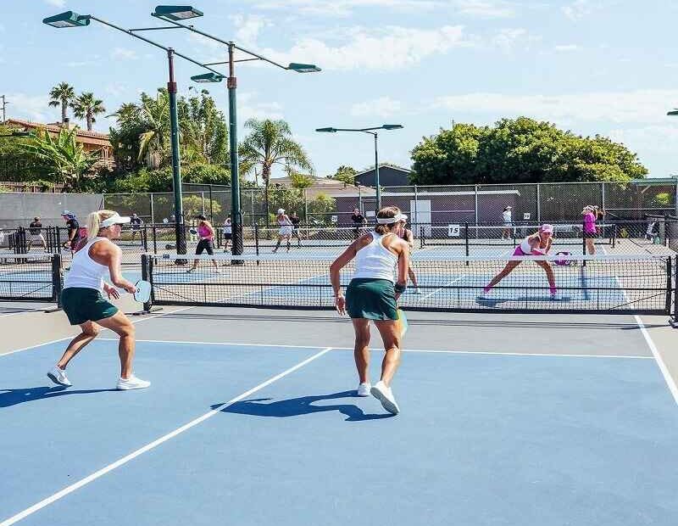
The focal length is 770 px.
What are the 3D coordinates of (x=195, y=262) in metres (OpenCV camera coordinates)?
(-3.37, -0.01, 18.14)

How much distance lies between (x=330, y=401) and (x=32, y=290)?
11.7 meters

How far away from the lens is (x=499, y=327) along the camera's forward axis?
33.7ft

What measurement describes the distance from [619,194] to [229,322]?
92.4 feet

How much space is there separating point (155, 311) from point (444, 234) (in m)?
23.4

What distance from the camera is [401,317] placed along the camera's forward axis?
6.50 meters

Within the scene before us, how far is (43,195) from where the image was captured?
3644 centimetres

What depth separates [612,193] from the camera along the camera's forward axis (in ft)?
116

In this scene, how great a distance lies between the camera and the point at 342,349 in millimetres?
8906

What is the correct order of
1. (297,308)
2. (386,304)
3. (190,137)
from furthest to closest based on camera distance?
(190,137) > (297,308) > (386,304)

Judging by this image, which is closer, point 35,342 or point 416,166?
point 35,342

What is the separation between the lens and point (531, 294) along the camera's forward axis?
44.5 feet

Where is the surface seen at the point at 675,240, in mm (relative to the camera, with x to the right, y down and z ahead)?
(10675, -713, 24562)

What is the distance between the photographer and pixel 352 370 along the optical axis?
7.80 metres

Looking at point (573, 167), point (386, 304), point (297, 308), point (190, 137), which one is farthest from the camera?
point (190, 137)

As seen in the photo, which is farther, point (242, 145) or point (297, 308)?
point (242, 145)

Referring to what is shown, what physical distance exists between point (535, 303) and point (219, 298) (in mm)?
5687

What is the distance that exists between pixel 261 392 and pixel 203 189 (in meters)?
39.9

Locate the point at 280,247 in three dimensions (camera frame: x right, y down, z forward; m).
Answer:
(-2.16, -0.58, 28.41)

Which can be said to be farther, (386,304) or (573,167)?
(573,167)

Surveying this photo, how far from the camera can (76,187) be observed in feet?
185

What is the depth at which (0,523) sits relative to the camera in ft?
13.5

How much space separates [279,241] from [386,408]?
64.6ft
